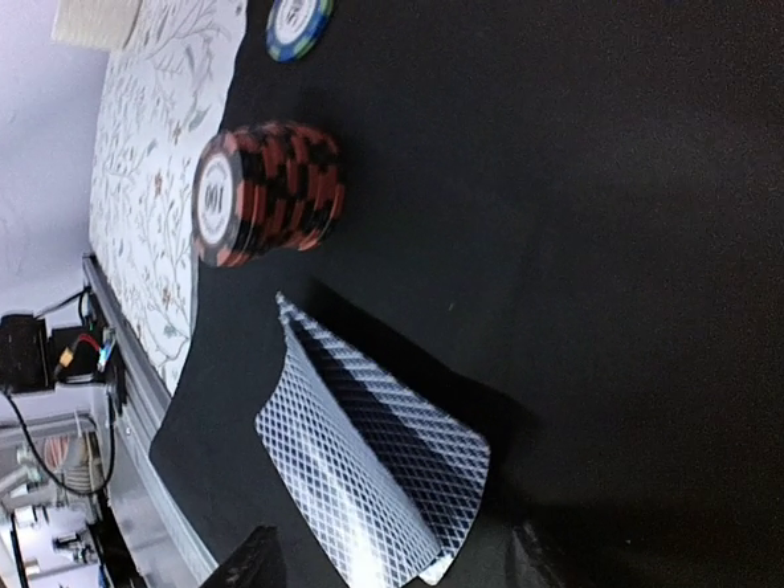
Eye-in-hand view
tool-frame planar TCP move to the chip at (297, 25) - 34 millimetres to the left, 123 millimetres up
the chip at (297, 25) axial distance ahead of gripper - 105 millimetres
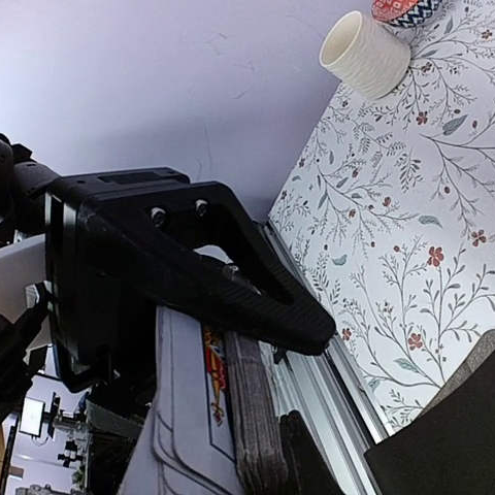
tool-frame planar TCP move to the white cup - 127 millimetres to the right, 141 millimetres up
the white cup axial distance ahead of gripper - 362 millimetres
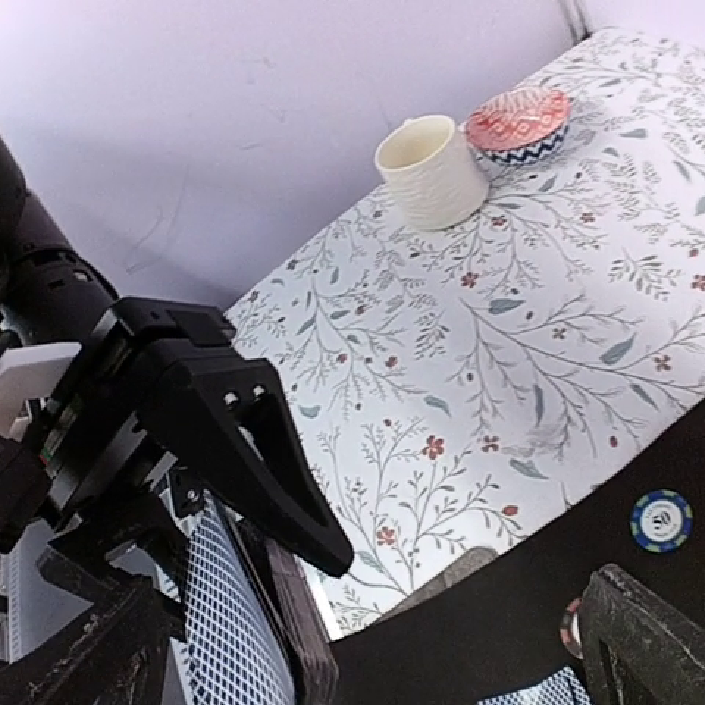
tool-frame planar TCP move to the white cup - 69 millimetres to the right, 35 millimetres up
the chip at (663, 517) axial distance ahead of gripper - 129 millimetres
